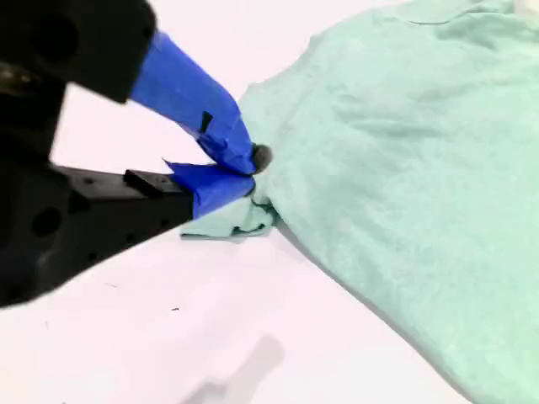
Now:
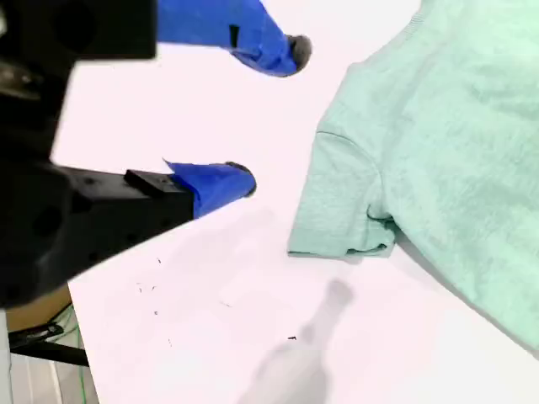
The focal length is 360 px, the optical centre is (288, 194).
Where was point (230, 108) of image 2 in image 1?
[148, 131]
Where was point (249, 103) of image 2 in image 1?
[167, 129]
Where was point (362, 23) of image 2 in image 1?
[268, 77]
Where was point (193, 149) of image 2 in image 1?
[105, 164]
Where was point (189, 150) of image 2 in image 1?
[101, 165]
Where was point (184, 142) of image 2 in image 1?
[97, 158]
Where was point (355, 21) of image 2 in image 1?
[263, 75]
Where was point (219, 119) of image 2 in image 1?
[136, 139]
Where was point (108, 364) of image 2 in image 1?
out of view
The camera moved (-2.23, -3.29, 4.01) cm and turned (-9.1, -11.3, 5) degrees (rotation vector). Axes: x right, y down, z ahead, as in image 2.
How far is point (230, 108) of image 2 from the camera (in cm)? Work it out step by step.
Same point in image 1: (148, 131)
Lens distortion: too large to triangulate
Estimated depth ~ 34.4 cm
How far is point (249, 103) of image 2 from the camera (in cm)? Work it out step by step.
Same point in image 1: (167, 129)
Lens distortion: too large to triangulate
Estimated depth ~ 32.9 cm
